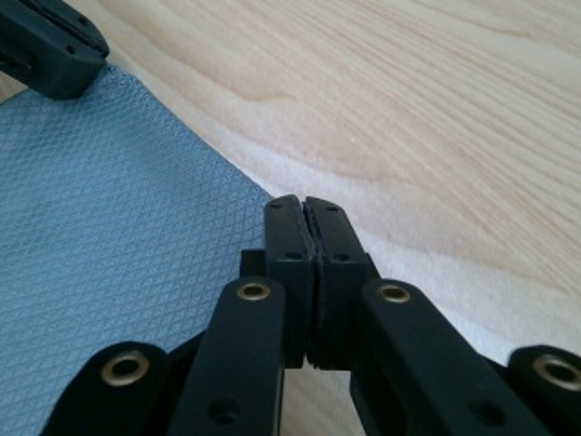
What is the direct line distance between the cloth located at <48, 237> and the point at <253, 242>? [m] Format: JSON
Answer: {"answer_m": 0.056}
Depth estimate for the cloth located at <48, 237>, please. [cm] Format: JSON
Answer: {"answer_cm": 10.3}
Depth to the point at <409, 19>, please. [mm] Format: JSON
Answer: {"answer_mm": 175}
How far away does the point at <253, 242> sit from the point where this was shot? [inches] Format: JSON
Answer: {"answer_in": 4.1}
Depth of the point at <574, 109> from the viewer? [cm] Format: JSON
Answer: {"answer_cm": 15.5}
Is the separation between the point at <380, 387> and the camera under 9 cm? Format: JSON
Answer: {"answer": true}
